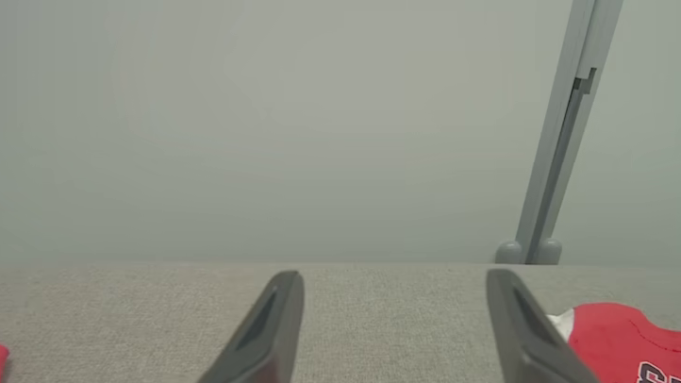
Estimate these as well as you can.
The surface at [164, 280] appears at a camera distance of 37.3 cm.
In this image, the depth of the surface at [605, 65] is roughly 60.5 cm.
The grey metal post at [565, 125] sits 63.9 cm from the camera.
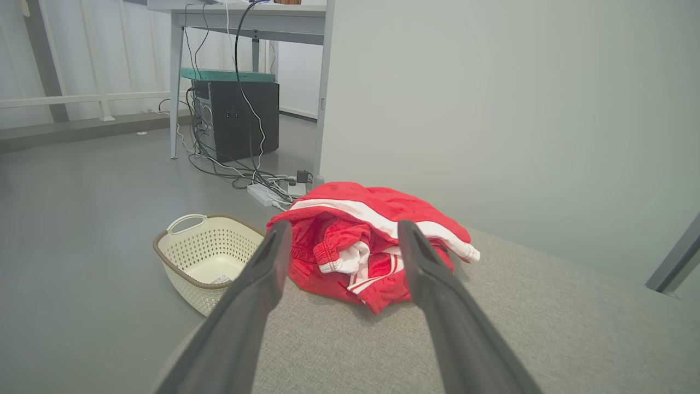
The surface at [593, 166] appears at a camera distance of 60.7 cm.
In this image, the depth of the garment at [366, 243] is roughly 30.4 cm.
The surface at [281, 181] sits 145.9 cm from the camera.
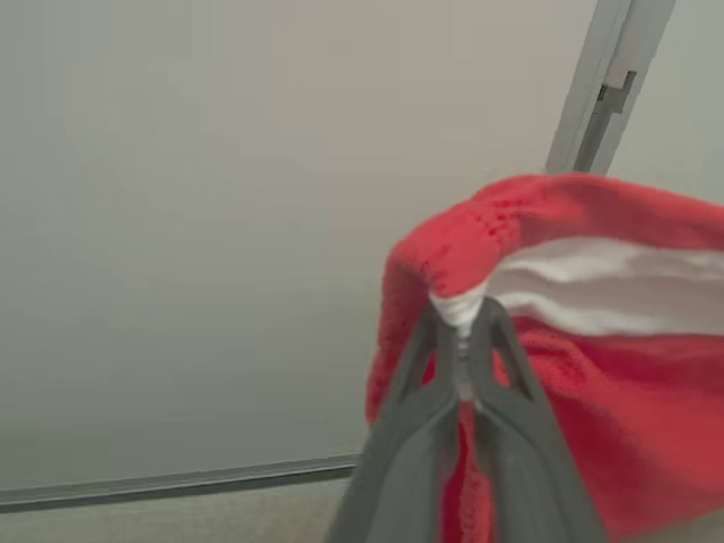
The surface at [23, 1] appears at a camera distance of 32.5 cm.
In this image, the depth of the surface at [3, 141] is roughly 36.5 cm.
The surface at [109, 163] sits 38.1 cm from the camera.
